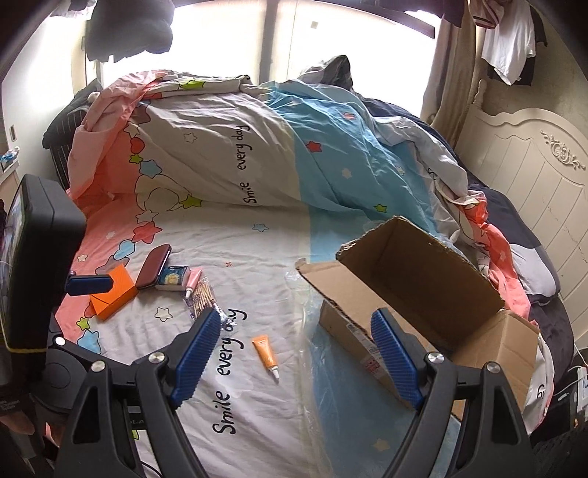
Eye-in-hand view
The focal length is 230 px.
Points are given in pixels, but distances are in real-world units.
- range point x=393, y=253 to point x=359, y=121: 0.351 m
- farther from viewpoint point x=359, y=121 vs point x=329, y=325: point x=359, y=121
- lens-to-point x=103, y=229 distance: 0.443 m
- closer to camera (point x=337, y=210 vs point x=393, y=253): point x=393, y=253
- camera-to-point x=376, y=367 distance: 0.288 m
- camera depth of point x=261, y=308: 0.373 m
